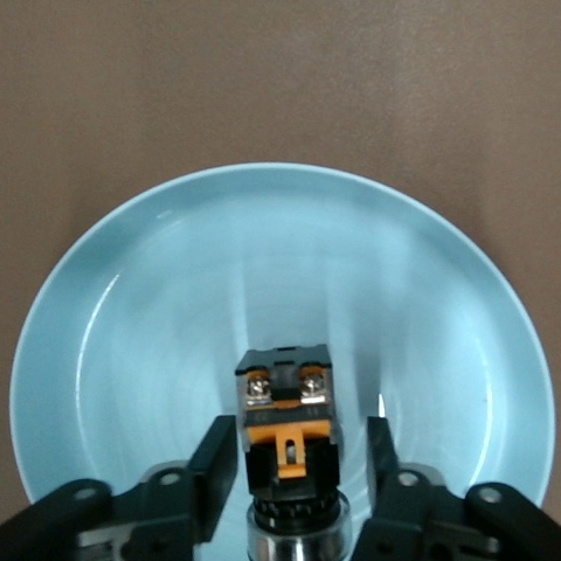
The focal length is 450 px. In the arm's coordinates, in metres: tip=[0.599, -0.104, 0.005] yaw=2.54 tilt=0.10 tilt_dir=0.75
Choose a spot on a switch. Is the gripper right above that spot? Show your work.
Switch: at (288, 422)
Going straight down, the gripper lands at: (300, 456)
Error right in the image: about -0.001 m
Error up in the image: about 0.027 m
Image right, in the arm's axes = (cos(yaw), sin(yaw)) = (cos(2.54), sin(2.54)) = (-0.824, 0.566)
Image up, in the arm's axes = (-sin(yaw), cos(yaw)) = (-0.566, -0.824)
Move = error right * image right + error up * image up = -0.001 * (-0.824, 0.566) + 0.027 * (-0.566, -0.824) = (-0.014, -0.023) m
Goal = tip + move = (0.599, -0.104) + (-0.014, -0.023) = (0.585, -0.127) m
Length of the move = sqrt((-0.014)^2 + (-0.023)^2) = 0.027 m
Lined up (within 0.02 m)? 0.027 >= 0.02, so no
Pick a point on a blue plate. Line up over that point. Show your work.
Blue plate: at (186, 293)
Going straight down, the gripper lands at: (300, 456)
Error right in the image: about -0.040 m
Error up in the image: about 0.060 m
Image right, in the arm's axes = (cos(yaw), sin(yaw)) = (cos(2.54), sin(2.54)) = (-0.824, 0.566)
Image up, in the arm's axes = (-sin(yaw), cos(yaw)) = (-0.566, -0.824)
Move = error right * image right + error up * image up = -0.040 * (-0.824, 0.566) + 0.060 * (-0.566, -0.824) = (-0.001, -0.072) m
Goal = tip + move = (0.599, -0.104) + (-0.001, -0.072) = (0.598, -0.176) m
Length of the move = sqrt((-0.001)^2 + (-0.072)^2) = 0.072 m
Already lined up (within 0.02 m)? 0.072 >= 0.02, so no
